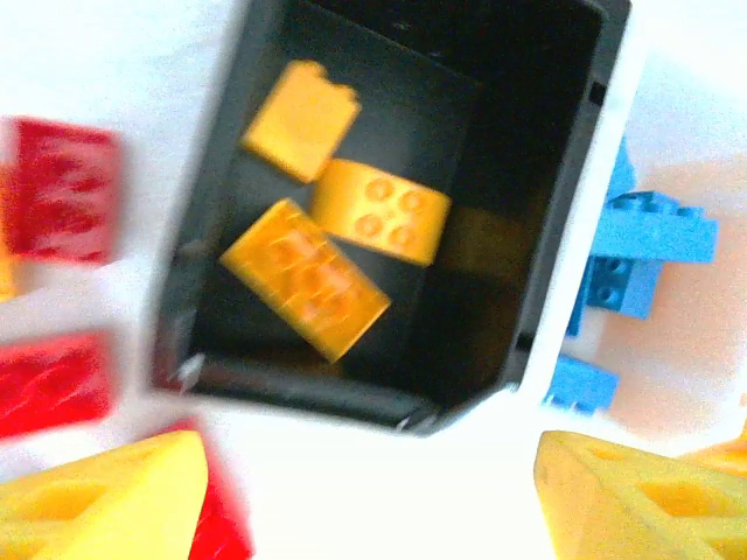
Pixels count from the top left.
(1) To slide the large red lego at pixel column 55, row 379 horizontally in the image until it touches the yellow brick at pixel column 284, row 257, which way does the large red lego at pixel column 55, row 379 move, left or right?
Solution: right
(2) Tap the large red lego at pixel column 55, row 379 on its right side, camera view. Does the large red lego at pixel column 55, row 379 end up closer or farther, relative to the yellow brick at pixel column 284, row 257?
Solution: farther
